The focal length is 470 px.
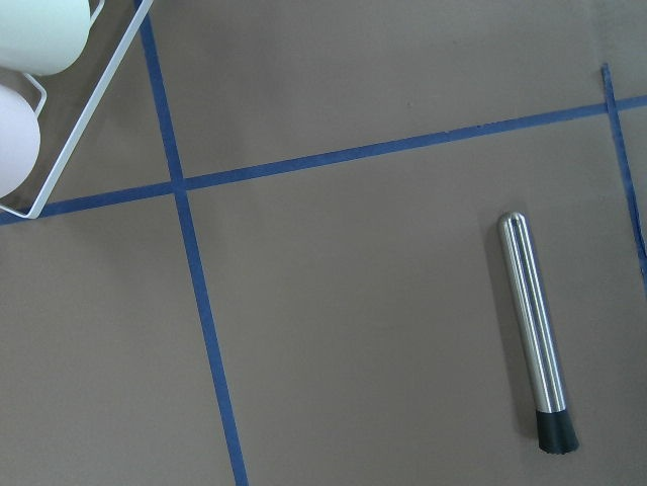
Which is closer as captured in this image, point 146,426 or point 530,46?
point 146,426

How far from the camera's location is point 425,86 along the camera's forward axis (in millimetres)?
413

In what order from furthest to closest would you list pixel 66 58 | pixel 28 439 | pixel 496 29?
1. pixel 496 29
2. pixel 28 439
3. pixel 66 58

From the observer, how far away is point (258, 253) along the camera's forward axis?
1.277ft

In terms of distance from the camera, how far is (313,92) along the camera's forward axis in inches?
15.68

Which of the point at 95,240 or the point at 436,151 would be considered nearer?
the point at 95,240

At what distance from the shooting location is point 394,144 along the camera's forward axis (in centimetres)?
40.8

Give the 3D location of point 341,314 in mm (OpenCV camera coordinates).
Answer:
(15, 58, 398)

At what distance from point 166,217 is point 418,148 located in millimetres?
221

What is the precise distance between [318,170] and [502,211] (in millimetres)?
169

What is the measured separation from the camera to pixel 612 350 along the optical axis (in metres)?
0.435

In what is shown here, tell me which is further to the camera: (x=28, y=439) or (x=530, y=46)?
(x=530, y=46)

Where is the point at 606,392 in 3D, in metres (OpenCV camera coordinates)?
(0.261, 0.135, 0.433)

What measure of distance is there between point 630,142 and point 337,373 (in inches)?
13.70

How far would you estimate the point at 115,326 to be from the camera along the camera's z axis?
1.219 feet

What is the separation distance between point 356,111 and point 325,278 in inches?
5.72

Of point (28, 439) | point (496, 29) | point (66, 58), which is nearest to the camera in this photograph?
point (66, 58)

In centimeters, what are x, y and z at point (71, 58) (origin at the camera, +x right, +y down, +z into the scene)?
(-15.7, -11.6, 29.0)

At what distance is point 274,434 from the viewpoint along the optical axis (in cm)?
38.8

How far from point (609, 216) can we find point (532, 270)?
0.101 m

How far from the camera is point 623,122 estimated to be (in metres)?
0.441

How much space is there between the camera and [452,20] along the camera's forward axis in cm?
41.8

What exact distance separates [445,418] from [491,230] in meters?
0.170
